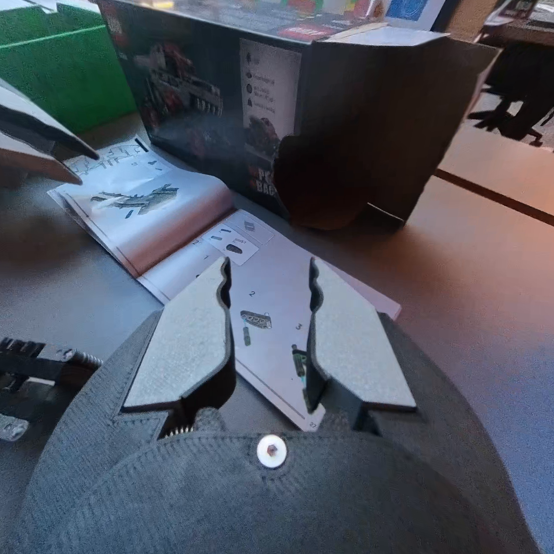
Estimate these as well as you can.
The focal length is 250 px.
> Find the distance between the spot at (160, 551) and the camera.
about 4 centimeters
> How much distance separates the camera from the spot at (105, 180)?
about 30 centimeters
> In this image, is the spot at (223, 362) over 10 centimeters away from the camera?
no
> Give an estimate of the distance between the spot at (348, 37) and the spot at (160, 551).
about 23 centimeters
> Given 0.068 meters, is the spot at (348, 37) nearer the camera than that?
no
